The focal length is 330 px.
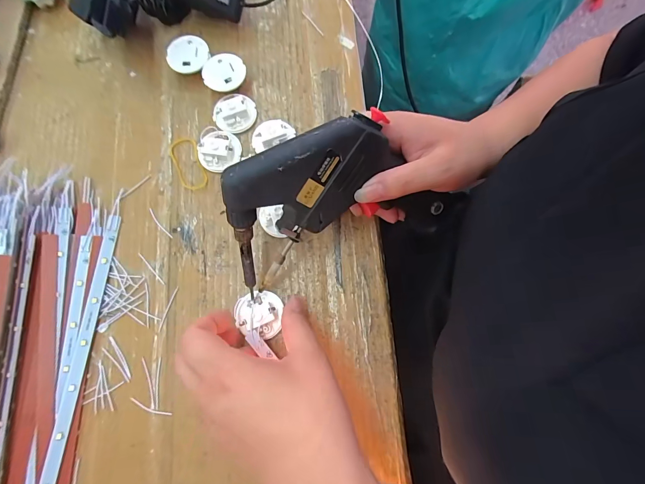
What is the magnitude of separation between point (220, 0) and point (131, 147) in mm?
158

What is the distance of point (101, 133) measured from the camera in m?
0.306

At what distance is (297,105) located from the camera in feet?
1.013

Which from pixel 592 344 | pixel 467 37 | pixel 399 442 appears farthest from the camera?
pixel 467 37

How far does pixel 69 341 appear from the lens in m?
0.260

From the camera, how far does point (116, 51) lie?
0.324m

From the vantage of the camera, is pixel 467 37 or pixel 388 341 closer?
pixel 388 341

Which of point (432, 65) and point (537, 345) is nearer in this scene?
point (537, 345)

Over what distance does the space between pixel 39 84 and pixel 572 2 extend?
0.756m

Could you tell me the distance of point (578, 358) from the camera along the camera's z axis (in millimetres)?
137

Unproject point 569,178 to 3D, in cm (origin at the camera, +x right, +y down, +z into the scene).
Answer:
(12.9, -3.3, 17.1)

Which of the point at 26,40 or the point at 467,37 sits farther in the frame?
the point at 467,37

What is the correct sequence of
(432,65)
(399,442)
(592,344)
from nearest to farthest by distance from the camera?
1. (592,344)
2. (399,442)
3. (432,65)

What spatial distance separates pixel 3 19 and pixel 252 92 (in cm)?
27.3

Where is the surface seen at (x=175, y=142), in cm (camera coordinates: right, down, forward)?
(-13.5, -9.2, 30.1)

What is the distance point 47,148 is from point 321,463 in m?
0.346

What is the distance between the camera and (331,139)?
0.672 feet

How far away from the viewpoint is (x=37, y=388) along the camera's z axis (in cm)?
24.9

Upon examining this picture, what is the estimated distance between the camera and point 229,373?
7.22 inches

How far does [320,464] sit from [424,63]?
0.690 metres

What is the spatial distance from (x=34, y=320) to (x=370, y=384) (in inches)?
10.51

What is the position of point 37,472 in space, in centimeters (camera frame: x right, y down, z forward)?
(-20.5, 16.6, 23.7)

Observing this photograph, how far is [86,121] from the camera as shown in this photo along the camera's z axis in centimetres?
31.0
